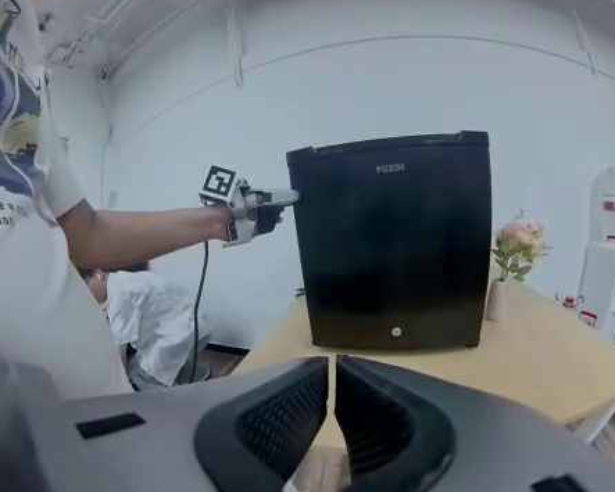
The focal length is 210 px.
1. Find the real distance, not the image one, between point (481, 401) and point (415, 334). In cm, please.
42.0 centimeters
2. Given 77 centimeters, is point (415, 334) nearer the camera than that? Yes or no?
yes
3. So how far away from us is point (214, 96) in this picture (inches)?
50.7 inches
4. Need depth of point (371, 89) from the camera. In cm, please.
100.4 centimeters
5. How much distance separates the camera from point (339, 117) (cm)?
108.8 centimeters
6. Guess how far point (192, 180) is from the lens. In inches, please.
56.8 inches
